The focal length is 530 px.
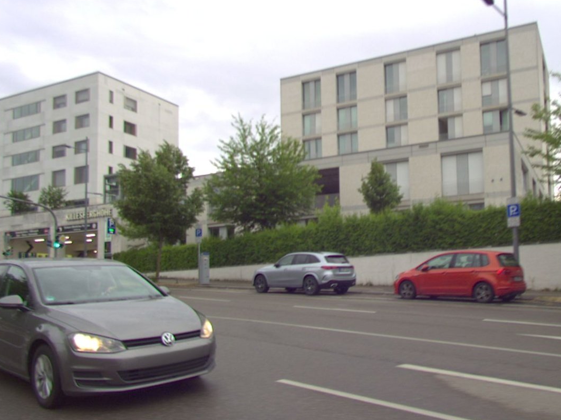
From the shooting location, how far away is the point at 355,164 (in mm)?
39564

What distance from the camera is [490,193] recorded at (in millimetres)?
33799

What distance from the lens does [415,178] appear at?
1451 inches

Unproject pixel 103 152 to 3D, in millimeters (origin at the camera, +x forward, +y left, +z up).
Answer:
(63440, 19770, 6197)

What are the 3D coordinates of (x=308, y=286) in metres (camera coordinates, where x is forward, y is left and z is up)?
(19.69, -1.09, -2.81)

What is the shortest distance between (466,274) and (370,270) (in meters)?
10.9

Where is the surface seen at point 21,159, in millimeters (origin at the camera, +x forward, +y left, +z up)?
(71864, 32166, 6036)

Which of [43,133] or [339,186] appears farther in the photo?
[43,133]

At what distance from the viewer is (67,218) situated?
56195 millimetres

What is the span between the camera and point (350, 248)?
2714 cm

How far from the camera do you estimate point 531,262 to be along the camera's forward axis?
65.1 feet

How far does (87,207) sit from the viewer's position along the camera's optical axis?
62.3 metres

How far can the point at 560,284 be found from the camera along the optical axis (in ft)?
62.4

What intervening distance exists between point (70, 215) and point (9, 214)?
10373 mm

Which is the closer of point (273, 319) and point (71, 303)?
point (71, 303)

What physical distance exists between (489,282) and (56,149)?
61.8 meters

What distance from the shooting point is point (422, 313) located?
42.9 feet

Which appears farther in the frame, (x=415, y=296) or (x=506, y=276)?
(x=415, y=296)

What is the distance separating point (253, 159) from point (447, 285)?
2130cm

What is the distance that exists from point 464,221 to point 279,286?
28.3ft

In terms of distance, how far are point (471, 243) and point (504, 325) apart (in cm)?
1283

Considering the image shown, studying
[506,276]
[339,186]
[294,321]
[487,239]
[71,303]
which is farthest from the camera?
[339,186]

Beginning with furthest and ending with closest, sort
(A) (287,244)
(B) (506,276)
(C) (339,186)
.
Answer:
(C) (339,186) > (A) (287,244) > (B) (506,276)
